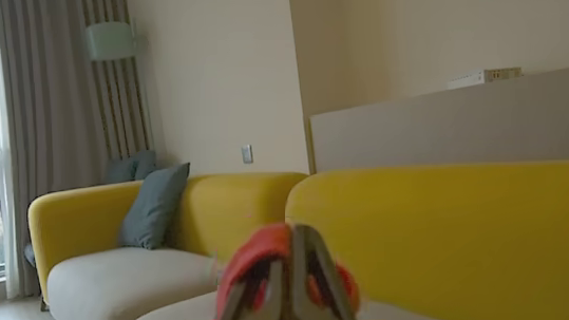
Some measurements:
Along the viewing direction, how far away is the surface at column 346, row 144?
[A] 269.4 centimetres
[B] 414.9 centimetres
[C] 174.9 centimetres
C
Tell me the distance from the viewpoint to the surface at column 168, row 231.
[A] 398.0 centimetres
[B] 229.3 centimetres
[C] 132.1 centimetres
B
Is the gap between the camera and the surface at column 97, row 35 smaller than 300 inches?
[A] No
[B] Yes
B
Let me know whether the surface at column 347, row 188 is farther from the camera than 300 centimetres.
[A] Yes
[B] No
B
